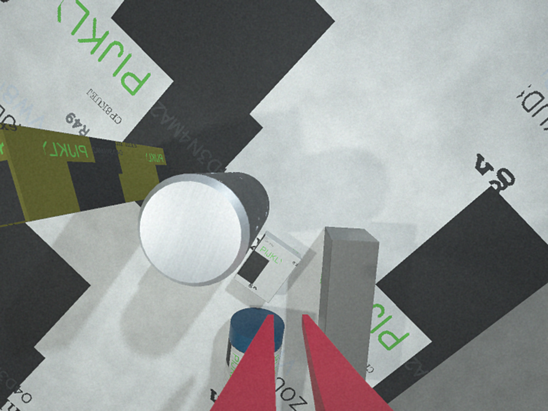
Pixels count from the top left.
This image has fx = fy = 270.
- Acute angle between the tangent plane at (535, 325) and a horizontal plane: 90°
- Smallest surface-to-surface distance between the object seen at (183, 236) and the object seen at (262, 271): 0.6 cm
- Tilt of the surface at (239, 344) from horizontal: 28°
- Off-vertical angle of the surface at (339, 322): 90°
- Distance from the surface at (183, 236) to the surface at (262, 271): 12.3 cm
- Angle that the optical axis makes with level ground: 81°
